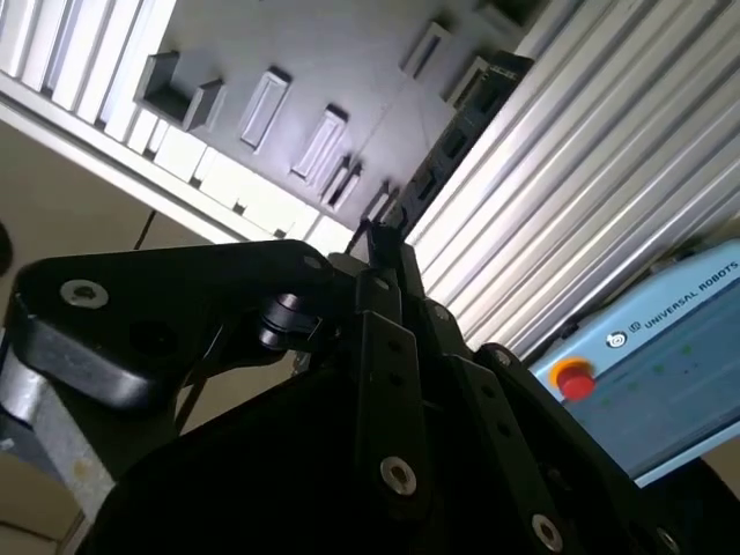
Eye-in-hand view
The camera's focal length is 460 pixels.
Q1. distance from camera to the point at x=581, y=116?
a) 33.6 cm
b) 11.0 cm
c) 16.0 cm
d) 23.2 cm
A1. a

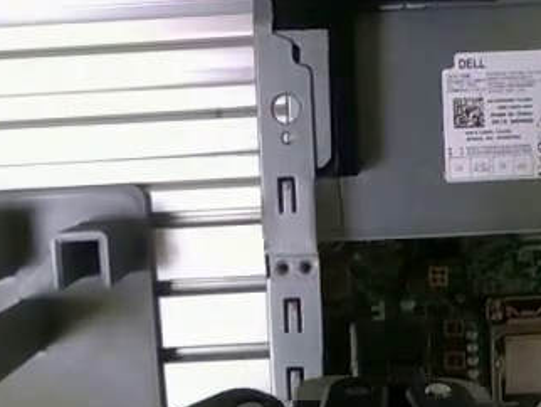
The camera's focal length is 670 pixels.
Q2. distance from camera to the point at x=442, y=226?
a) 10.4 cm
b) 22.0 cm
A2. b

